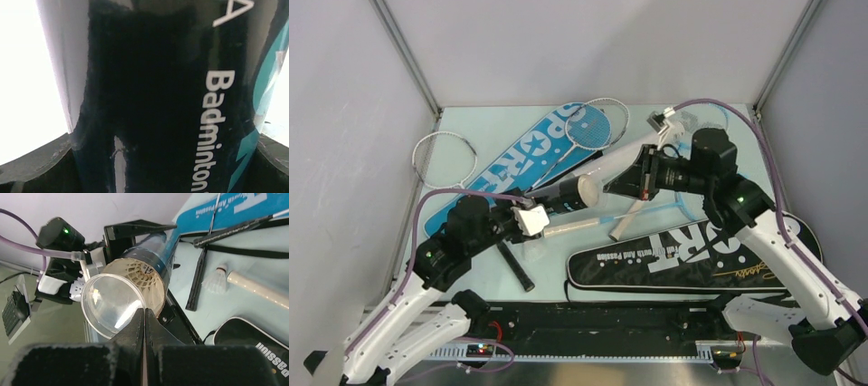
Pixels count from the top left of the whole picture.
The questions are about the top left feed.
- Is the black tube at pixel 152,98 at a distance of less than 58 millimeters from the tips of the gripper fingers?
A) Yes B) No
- B
